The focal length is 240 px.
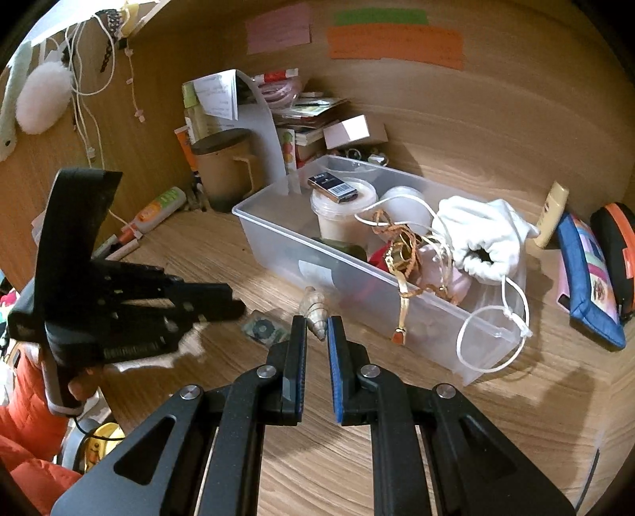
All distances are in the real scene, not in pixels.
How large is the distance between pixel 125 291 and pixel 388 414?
0.19 metres

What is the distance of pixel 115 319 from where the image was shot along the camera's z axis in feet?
0.33

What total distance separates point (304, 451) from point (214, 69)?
626mm

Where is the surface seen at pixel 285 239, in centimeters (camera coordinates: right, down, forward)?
(-2.3, -2.0, 19.6)

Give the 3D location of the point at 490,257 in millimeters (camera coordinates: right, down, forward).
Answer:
(122, -5, 137)

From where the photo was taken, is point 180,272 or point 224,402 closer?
point 224,402

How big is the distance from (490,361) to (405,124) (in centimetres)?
33.3

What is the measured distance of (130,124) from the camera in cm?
28.1

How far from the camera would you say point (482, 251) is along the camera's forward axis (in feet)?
0.50

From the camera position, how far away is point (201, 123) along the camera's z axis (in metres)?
0.33

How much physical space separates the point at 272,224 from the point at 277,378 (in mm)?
143

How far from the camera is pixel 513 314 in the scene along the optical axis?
0.11m

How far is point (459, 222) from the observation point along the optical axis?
16.6cm

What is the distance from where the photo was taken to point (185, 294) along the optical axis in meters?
0.17

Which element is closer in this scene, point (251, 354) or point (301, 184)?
point (251, 354)

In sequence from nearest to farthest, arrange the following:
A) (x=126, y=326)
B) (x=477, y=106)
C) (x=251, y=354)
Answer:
(x=126, y=326) < (x=251, y=354) < (x=477, y=106)

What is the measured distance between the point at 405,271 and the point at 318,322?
0.07m

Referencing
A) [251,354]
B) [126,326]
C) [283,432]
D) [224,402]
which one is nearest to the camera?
[224,402]

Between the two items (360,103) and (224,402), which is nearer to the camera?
(224,402)

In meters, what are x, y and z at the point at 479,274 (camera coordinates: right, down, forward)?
(0.122, 0.008, 0.151)

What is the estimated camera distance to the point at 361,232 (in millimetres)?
246

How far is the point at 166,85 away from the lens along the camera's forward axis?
0.30 m

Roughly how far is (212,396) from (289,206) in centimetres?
24.1
